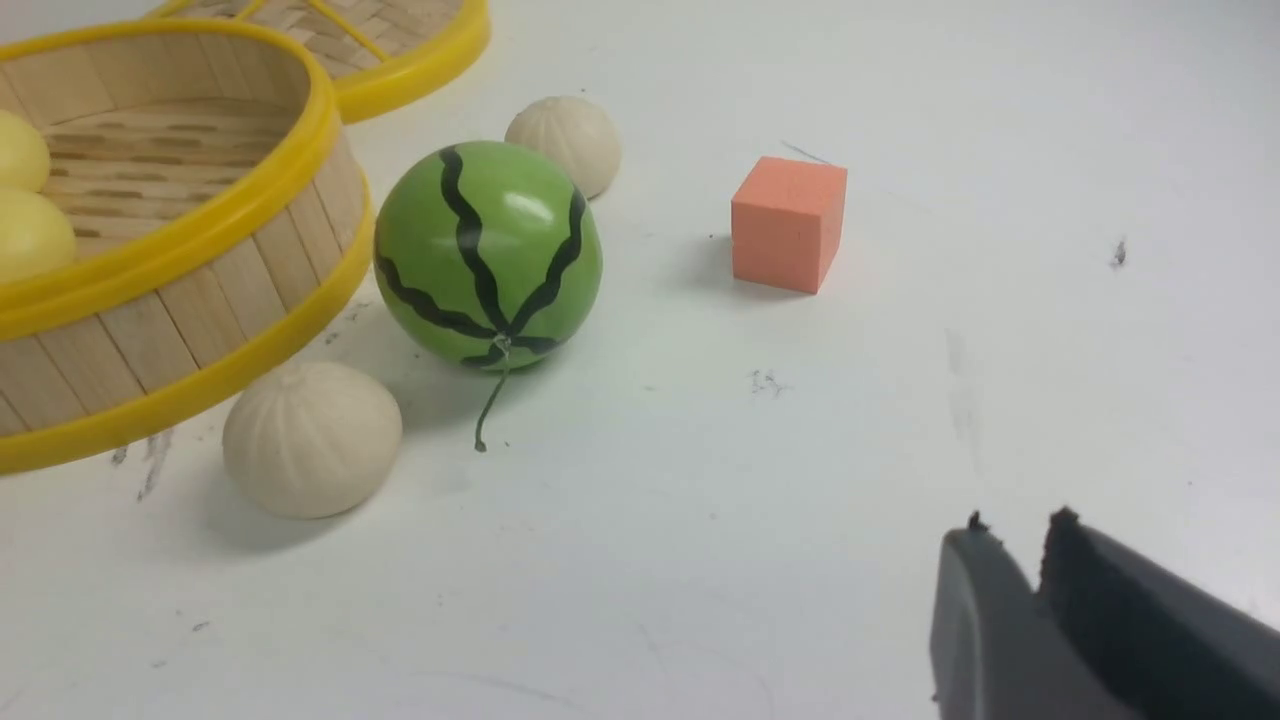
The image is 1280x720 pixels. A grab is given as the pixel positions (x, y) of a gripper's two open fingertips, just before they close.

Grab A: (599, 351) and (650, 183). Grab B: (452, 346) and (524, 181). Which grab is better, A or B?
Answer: B

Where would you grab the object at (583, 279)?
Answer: [[358, 259], [617, 254]]

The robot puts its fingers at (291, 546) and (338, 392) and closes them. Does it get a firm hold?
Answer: Yes

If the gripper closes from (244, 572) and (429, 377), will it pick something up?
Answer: No

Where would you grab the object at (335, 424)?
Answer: [[188, 465], [463, 452]]

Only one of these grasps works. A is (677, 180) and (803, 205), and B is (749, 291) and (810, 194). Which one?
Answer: B

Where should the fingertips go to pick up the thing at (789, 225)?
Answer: [[721, 228], [863, 254]]

